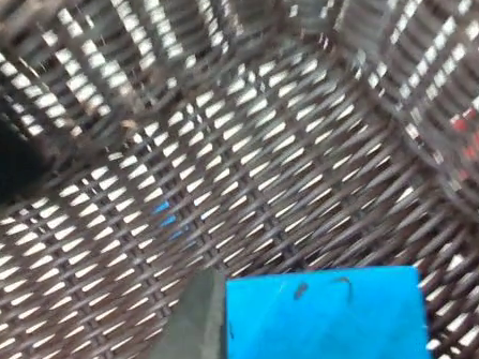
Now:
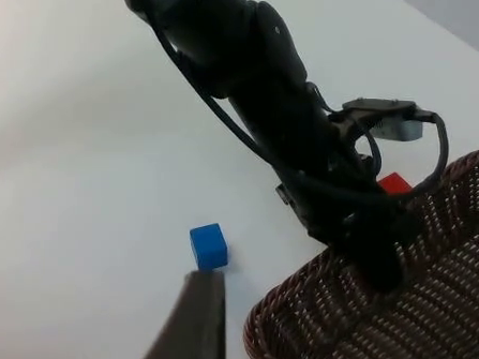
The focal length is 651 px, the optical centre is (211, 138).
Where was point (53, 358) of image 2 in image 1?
out of view
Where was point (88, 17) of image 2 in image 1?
out of view
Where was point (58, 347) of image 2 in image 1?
out of view
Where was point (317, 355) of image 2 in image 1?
out of view
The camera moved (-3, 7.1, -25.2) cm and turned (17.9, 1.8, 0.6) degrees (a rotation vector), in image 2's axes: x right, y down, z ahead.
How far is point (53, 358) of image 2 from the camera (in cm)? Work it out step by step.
In image 1: out of view, so can't triangulate
Estimated depth ≈ 54.1 cm
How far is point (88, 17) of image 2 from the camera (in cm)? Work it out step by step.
In image 1: out of view, so can't triangulate
Estimated depth ≈ 85.1 cm
